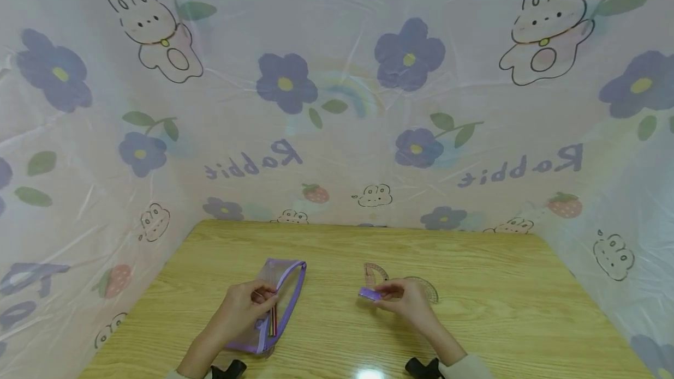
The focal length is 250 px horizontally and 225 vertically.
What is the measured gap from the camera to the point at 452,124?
1.624 ft

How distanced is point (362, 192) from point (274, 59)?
1.223ft

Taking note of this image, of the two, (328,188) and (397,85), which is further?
(328,188)

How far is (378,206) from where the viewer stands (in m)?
0.68

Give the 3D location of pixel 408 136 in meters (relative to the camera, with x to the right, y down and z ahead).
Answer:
(0.150, -0.124, 0.532)

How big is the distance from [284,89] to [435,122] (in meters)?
0.30

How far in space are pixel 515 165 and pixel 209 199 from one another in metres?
0.78

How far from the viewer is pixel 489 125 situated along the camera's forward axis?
0.49 meters

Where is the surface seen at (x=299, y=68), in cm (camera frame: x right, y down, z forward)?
(-6.6, -23.8, 45.1)

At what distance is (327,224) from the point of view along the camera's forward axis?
76.4 cm

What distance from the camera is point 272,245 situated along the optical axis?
2.275 ft

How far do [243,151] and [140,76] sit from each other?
22.9 centimetres

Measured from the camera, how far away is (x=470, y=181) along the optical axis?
58.4cm

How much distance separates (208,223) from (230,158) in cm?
28.3

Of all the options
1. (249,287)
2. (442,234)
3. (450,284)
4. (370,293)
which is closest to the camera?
(249,287)

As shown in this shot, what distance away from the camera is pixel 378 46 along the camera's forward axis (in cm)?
41.3

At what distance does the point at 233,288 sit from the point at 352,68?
47.1cm

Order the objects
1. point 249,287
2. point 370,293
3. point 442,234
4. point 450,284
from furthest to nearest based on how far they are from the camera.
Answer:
1. point 442,234
2. point 450,284
3. point 370,293
4. point 249,287

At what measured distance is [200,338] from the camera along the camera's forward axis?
39.1 centimetres

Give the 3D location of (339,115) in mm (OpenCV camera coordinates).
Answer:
(5, -163, 501)

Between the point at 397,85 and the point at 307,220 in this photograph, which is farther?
the point at 307,220

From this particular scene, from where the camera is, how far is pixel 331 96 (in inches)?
18.64

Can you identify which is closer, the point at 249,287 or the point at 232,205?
the point at 249,287
